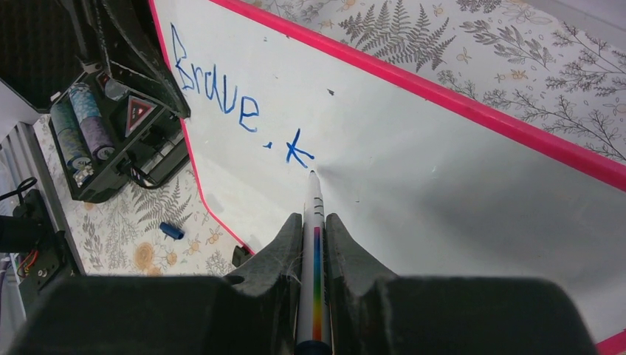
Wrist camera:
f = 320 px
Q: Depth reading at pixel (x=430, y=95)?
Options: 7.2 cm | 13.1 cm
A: 13.1 cm
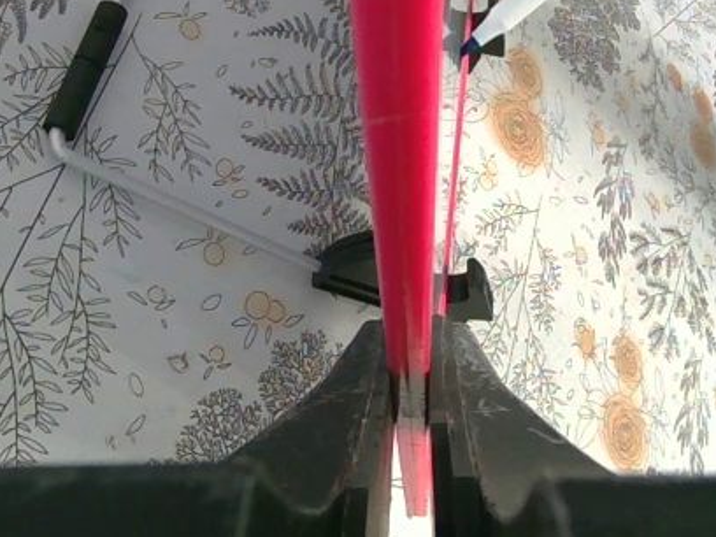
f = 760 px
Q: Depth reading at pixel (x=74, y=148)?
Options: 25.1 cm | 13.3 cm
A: 25.1 cm
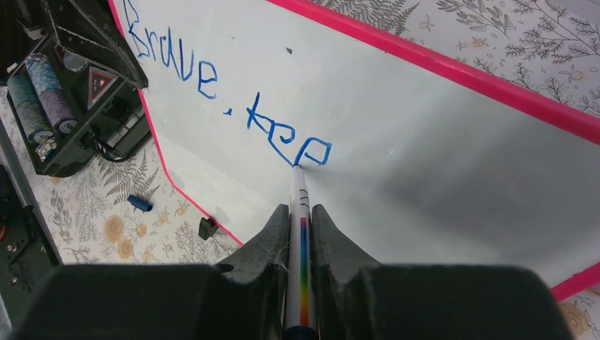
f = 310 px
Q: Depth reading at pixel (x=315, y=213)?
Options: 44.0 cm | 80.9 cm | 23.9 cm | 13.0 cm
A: 13.0 cm
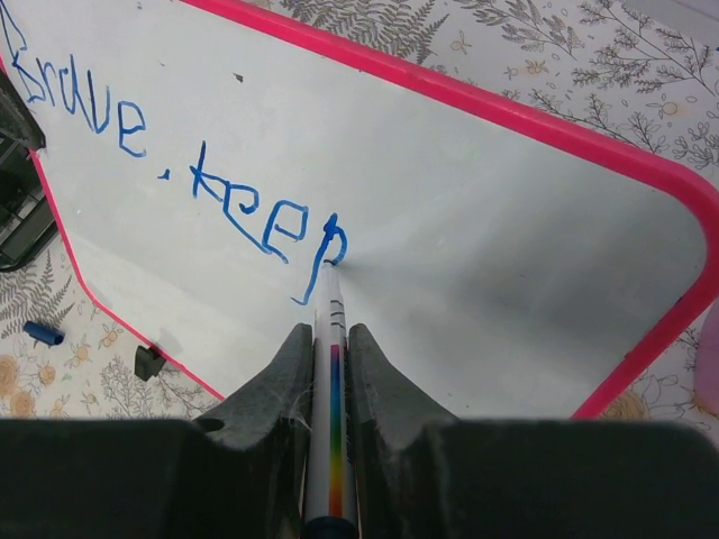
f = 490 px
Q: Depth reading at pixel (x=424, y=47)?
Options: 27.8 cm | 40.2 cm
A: 40.2 cm
